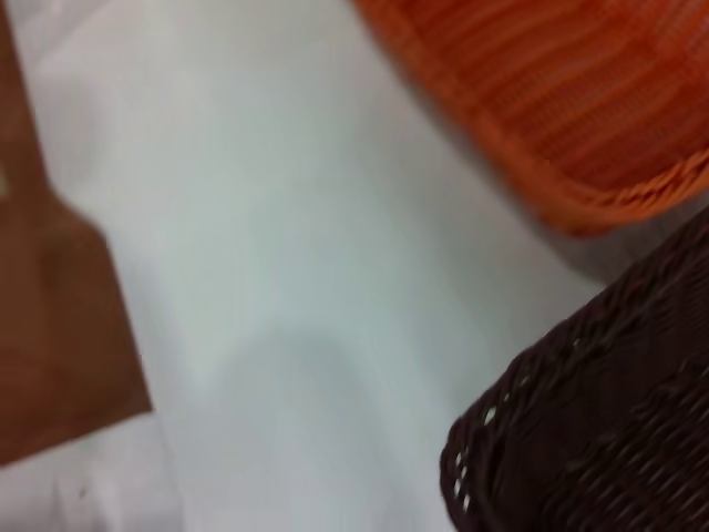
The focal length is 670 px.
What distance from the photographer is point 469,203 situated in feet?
1.352

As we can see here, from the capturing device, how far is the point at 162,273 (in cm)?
39.6

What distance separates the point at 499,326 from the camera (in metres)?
0.378

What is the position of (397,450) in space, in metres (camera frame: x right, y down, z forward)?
(0.018, 0.095, 0.351)

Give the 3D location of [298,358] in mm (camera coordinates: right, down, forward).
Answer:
(-35, 51, 373)

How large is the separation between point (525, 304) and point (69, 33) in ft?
1.186

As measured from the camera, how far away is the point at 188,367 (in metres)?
0.373

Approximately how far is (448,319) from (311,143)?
14.4 cm

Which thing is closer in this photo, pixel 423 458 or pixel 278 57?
pixel 423 458

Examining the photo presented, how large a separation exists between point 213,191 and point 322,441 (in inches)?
6.62

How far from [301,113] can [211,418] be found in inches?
7.92

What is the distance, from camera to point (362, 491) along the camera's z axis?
1.123 ft

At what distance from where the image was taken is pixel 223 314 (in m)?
0.385

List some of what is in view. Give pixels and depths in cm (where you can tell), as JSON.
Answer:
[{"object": "orange basket", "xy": [553, 101]}, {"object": "brown basket", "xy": [598, 432]}, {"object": "table", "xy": [278, 278], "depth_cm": 39.3}]

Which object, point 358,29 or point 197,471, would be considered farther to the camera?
point 358,29

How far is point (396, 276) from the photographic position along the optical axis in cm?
39.3

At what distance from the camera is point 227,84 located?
1.470ft
